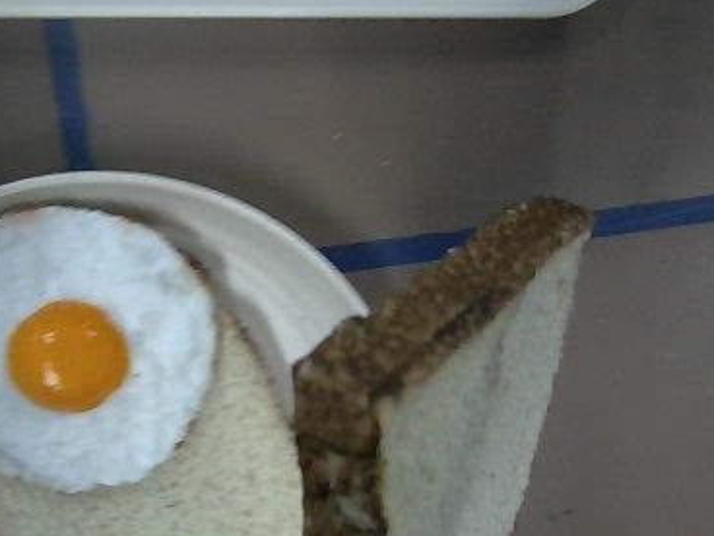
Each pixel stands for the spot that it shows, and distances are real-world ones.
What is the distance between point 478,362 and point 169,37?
0.18 meters

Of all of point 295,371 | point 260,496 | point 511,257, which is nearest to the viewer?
point 295,371

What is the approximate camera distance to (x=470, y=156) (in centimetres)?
32.3

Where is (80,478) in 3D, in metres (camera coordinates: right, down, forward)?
(-0.087, 0.067, 0.279)

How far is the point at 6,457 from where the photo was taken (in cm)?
27.5

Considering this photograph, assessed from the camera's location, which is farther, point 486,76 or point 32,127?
point 486,76

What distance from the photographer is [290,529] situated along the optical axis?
0.982 ft

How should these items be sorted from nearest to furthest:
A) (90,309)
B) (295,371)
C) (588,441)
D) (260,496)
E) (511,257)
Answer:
(295,371) → (511,257) → (90,309) → (260,496) → (588,441)

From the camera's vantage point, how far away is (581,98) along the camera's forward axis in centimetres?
32.9

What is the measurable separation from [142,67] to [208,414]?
0.12 m

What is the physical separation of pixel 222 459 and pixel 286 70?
13.2 centimetres

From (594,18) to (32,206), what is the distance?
20.3 centimetres

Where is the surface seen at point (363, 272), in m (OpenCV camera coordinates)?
(0.002, 0.002, 0.319)

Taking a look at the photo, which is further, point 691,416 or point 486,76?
point 691,416

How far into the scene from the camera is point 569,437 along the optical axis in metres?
0.34

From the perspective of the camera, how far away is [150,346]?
10.99 inches

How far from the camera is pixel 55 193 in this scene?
278mm

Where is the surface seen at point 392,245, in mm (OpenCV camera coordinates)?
(13, -8, 321)

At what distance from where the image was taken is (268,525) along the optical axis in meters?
0.30

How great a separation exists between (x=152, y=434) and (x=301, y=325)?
0.06 meters

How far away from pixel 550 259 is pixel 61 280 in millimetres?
150

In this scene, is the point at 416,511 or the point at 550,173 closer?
the point at 416,511

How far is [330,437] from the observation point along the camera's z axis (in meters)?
0.15
